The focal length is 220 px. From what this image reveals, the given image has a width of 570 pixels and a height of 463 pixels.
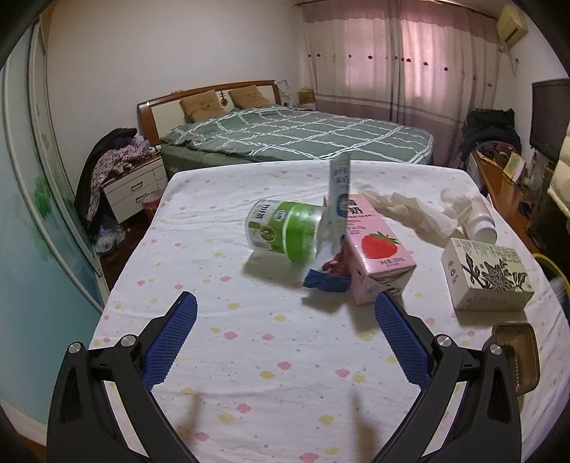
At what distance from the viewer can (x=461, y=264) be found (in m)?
0.155

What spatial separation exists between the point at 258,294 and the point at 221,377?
0.269 feet

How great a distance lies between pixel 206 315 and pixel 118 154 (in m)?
1.857

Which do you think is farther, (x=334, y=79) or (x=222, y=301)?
(x=334, y=79)

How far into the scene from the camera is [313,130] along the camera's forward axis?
5.057 ft

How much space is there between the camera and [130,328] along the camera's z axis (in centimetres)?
15.8

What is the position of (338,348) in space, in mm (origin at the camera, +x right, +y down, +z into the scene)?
(42, 86, 147)

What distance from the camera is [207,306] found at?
0.182 meters

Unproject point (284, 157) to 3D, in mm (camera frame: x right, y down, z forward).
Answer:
(6, -367, 1001)

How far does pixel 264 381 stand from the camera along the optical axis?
5.08 inches

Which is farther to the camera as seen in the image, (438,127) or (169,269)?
(438,127)

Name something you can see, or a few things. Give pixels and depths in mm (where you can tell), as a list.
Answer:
- green can [281, 228]: 196 mm
- flowery table cloth [249, 356]: 146 mm
- white box [488, 274]
- pink strawberry carton [374, 249]: 169 mm
- foil wrapper [335, 228]: 178 mm

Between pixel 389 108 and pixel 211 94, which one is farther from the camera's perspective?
pixel 389 108

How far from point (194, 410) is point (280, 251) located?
160 mm

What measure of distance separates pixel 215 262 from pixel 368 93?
327.5 cm

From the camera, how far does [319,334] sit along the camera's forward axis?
157mm

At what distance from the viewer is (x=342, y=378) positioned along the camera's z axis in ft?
0.417

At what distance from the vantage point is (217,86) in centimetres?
204.8
